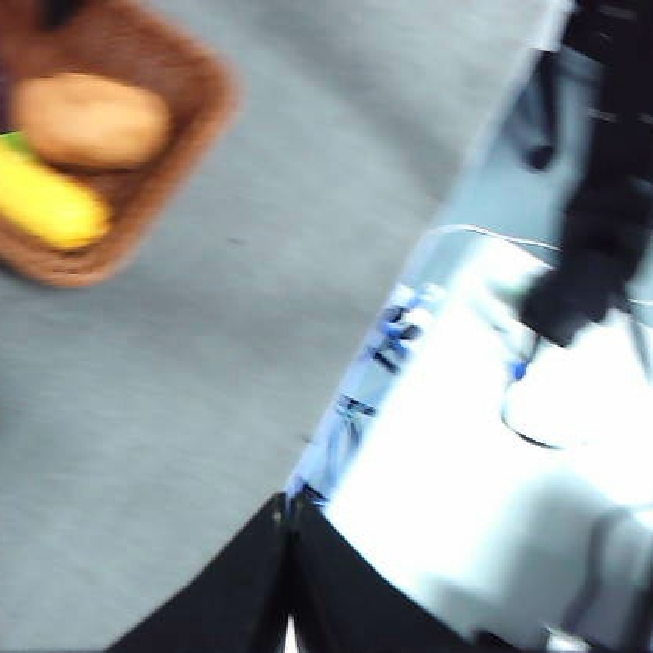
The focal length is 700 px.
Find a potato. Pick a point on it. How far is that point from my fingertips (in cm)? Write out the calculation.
Where the fingertips would meet: at (287, 516), depth ≈ 13.3 cm
Potato: at (78, 120), depth ≈ 49.5 cm
Forward = object depth - fingertip depth = 49.5 - 13.3 = 36.2 cm
Right of the fingertips ≈ -14.6 cm
Down from the fingertips ≈ -20.4 cm
Straight-line distance = √(forward² + right² + down²) = √(36.2² + (-14.6)² + (-20.4)²) = 44.0 cm
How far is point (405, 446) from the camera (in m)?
0.504
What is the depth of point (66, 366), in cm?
46.5
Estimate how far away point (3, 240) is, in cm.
44.8
